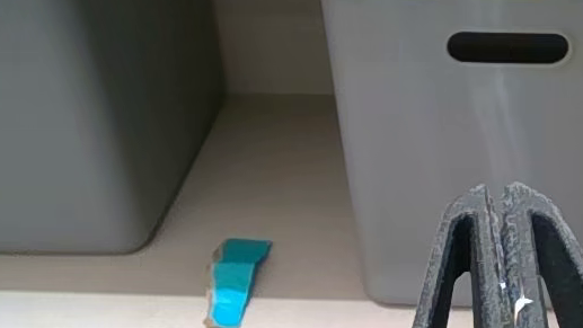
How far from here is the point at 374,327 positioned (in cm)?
63.5

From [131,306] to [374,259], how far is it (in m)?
0.23

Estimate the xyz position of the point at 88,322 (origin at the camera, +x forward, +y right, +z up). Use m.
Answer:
(0.687, -0.177, -0.144)

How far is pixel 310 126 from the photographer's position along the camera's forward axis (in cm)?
91.4

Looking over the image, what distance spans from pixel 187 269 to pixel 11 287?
16.0cm

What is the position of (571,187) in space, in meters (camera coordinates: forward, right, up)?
(0.538, 0.216, -0.017)

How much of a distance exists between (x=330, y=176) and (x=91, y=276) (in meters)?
0.27

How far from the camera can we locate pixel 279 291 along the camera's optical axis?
0.69 metres

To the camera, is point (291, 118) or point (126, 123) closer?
point (126, 123)

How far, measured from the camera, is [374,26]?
49.6 cm

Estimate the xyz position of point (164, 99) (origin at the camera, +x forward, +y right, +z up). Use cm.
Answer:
(78.6, -12.3, 6.3)

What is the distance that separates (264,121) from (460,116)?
0.44m

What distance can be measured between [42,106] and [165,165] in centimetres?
16.3

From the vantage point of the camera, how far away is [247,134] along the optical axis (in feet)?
2.99

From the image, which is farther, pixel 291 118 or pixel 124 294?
pixel 291 118

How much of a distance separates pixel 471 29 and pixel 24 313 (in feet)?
1.57

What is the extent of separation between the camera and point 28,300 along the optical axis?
2.365 ft

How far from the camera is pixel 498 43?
1.633 ft

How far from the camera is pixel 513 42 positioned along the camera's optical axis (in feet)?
1.63

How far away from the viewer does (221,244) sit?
2.461 feet
